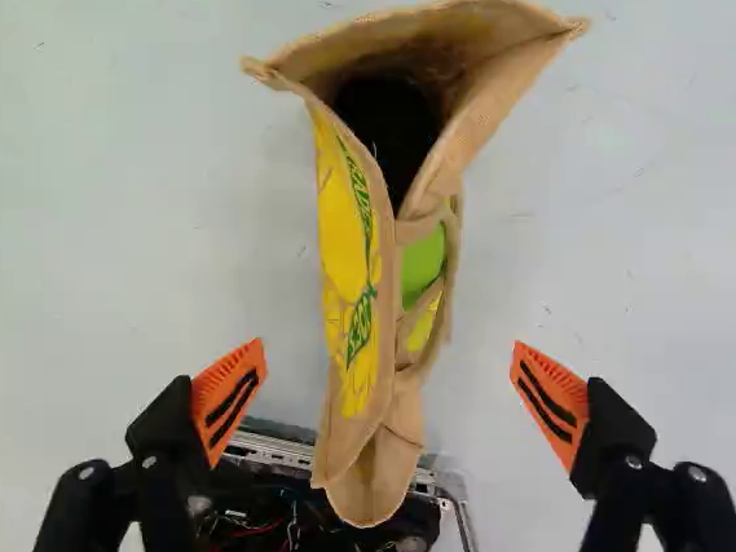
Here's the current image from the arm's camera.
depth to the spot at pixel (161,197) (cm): 53.6
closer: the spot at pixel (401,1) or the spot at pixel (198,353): spot at pixel (401,1)
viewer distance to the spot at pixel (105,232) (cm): 55.7
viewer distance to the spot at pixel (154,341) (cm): 61.2
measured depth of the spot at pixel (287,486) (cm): 55.1
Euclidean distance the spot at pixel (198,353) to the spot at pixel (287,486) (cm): 29.9
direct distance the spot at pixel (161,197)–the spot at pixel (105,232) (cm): 12.4
